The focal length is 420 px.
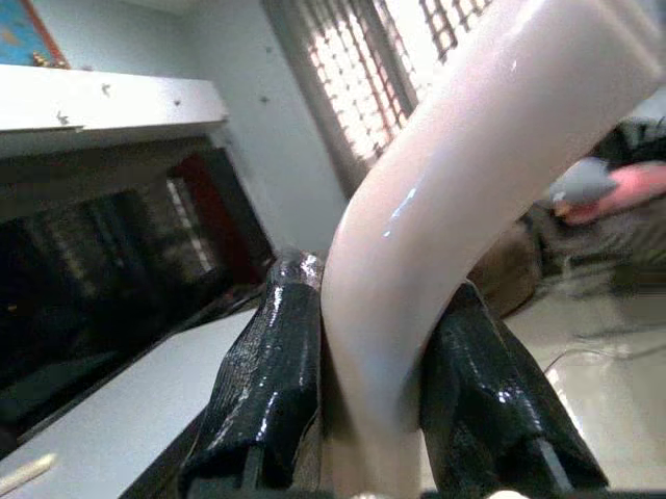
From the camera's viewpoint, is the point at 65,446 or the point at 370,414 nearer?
the point at 370,414

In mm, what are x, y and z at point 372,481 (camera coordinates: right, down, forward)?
(7, 44, 77)

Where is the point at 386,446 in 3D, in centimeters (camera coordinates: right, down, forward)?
(0.9, 3.6, 7.4)

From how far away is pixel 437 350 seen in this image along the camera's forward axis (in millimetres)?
66

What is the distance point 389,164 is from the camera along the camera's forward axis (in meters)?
0.07

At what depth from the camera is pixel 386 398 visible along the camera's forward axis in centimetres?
7.0

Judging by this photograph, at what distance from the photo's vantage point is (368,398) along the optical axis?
71 millimetres

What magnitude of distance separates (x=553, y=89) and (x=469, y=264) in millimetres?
27

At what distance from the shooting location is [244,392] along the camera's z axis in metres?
0.06

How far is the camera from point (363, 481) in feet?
0.25

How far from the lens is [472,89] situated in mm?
61

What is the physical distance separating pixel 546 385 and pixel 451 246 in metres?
0.02

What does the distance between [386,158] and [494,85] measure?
19 millimetres

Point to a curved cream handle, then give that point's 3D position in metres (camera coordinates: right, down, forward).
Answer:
[447,187], at (0.016, -0.008, 0.061)

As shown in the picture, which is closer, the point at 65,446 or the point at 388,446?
the point at 388,446

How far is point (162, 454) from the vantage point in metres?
0.68
